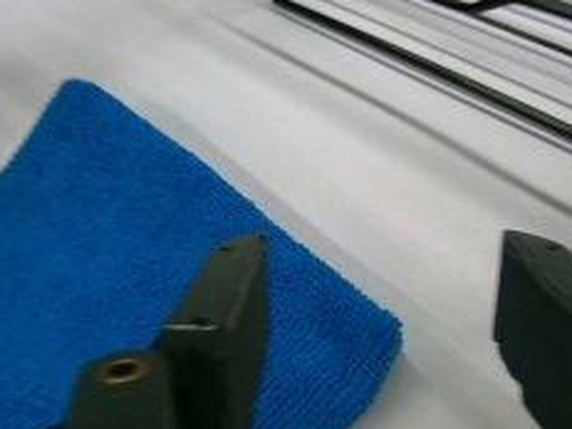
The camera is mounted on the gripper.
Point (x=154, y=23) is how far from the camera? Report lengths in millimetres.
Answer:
Point (x=154, y=23) has a depth from the camera of 268 millimetres.
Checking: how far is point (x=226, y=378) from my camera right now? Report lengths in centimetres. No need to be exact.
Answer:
From the viewpoint of this photo, point (x=226, y=378) is 7 centimetres away.
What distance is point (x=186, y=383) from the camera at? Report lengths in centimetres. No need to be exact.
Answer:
Along the camera's viewing axis, point (x=186, y=383) is 7 centimetres out.
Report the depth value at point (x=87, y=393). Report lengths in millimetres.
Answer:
The camera sees point (x=87, y=393) at a depth of 65 millimetres.
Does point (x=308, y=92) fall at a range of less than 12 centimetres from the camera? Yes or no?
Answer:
no
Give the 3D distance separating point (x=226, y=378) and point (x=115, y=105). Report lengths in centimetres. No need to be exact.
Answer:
Taking depth into account, point (x=226, y=378) and point (x=115, y=105) are 15 centimetres apart.
